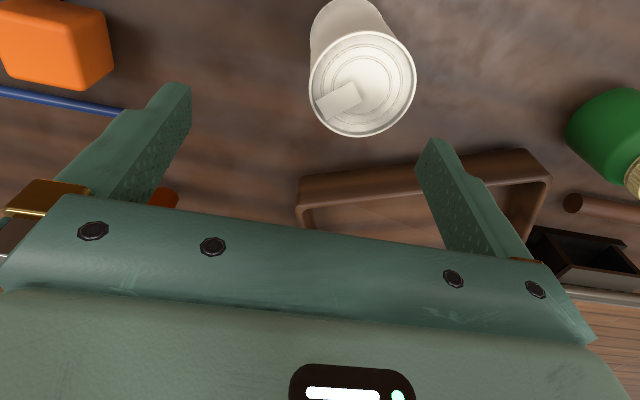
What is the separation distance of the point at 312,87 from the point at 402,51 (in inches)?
2.01

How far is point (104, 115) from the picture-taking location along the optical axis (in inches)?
10.92

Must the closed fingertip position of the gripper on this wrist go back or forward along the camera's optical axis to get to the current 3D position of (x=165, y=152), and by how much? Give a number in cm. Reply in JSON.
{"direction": "back", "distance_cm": 3.4}

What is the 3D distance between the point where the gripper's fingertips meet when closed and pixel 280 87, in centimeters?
14.3

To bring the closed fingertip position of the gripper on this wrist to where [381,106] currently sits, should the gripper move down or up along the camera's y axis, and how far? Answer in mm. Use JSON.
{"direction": "up", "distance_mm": 22}

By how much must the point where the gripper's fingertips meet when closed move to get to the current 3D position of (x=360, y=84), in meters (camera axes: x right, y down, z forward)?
(0.026, -0.032, 0.026)

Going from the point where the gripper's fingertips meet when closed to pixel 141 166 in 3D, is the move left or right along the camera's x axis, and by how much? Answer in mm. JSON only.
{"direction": "left", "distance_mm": 51}

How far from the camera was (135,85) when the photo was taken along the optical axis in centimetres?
27.0

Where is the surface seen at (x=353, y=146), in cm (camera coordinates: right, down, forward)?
(3.4, -5.4, 31.4)

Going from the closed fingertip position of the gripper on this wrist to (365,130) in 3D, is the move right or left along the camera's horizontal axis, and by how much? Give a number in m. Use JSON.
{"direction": "right", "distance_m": 0.031}

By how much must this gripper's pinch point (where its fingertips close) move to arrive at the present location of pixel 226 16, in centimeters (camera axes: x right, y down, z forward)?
(-6.8, -10.6, 8.7)

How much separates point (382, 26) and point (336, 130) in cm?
6.2

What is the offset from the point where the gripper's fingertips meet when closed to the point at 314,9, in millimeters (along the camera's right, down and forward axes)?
(-1, -110, 85)

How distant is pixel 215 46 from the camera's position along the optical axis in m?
0.250

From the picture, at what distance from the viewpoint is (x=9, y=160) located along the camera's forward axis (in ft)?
1.043

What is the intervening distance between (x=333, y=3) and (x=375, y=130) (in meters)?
0.106

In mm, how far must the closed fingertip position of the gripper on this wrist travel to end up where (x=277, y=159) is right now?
179

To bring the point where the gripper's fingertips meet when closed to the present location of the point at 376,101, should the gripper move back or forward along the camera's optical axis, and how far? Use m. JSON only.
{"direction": "forward", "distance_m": 0.033}

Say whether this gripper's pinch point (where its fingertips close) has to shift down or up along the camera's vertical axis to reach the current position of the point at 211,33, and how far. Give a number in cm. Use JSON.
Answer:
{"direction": "up", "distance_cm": 9.7}

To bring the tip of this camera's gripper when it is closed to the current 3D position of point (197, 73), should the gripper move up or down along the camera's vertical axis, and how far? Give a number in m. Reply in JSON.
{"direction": "up", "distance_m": 0.074}
